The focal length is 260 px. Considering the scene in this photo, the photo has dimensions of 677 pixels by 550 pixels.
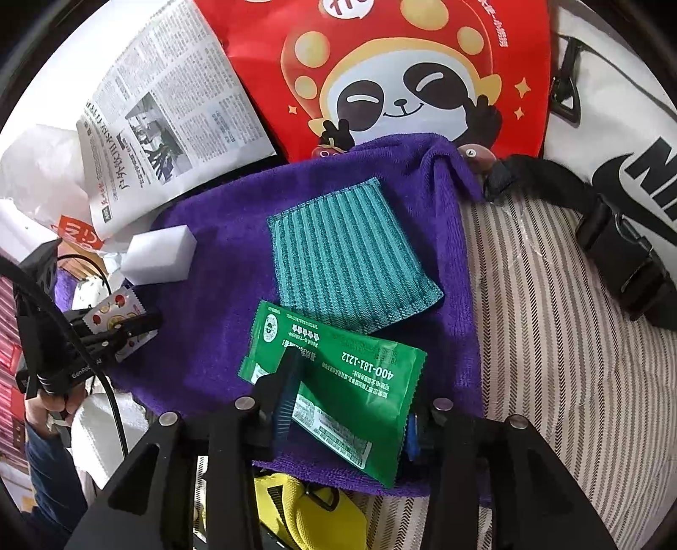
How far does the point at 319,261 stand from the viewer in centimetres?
16.2

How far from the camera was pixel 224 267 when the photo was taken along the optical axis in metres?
0.215

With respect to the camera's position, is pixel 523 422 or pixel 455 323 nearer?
pixel 523 422

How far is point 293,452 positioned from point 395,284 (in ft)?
0.320

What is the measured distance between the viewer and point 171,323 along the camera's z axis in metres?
0.209

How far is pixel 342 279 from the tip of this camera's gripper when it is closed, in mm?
46

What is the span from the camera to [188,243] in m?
0.232

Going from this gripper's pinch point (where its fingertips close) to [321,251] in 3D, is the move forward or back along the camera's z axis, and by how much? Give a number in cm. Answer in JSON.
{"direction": "forward", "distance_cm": 3.5}

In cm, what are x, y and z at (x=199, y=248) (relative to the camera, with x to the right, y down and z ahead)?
(-15.3, -4.1, 24.3)

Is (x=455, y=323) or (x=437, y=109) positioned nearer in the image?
(x=455, y=323)

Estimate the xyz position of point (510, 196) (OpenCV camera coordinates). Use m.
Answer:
(0.131, -0.071, 0.165)

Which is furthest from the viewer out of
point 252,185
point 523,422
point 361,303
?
point 252,185

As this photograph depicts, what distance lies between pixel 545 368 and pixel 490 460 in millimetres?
79

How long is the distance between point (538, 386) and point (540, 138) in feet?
0.577

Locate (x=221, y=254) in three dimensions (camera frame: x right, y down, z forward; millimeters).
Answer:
(-116, -31, 226)

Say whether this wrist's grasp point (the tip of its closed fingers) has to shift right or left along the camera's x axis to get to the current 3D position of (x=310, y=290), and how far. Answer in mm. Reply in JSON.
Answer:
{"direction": "left", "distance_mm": 21}

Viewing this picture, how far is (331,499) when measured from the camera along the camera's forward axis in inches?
3.69

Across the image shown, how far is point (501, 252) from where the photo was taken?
0.148 metres

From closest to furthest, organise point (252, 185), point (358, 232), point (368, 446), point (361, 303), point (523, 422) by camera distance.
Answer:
point (523, 422) → point (368, 446) → point (361, 303) → point (358, 232) → point (252, 185)

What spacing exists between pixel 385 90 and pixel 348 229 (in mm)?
104

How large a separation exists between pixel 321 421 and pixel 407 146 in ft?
0.586

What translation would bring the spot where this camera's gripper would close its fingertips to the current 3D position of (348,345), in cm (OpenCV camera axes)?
(0.1, -1.4, -2.6)

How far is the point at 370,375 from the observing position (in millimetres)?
92

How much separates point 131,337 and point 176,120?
21.9cm

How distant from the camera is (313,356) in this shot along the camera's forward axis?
113 millimetres

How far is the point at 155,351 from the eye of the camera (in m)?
0.199

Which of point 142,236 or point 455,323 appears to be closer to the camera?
point 455,323
